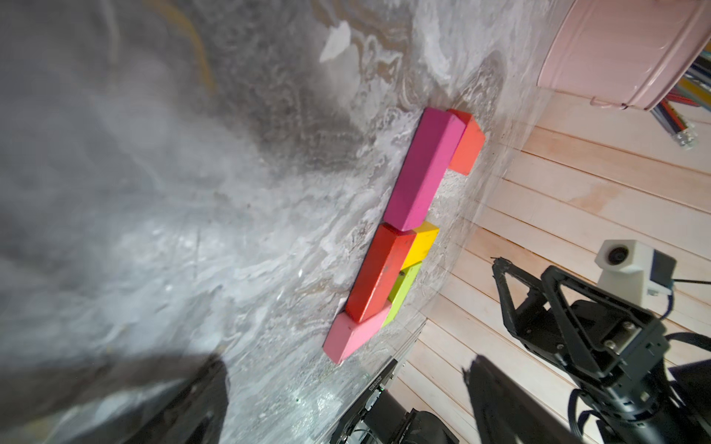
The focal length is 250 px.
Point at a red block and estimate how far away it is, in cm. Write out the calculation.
Position in the image: (389, 250)
Opposite edges: (355, 321), (397, 230)
Apparent span = sqrt((397 - 355)**2 + (321 - 230)**2) = 100 px
Real span ~ 6.2 cm
Distance = focal length * real span / apparent span = 250 * 6.2 / 100 = 15.5 cm
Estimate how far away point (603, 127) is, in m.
0.504
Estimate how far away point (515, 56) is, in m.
0.198
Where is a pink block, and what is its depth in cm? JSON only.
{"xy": [440, 130], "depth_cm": 12.3}
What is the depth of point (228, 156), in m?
0.061
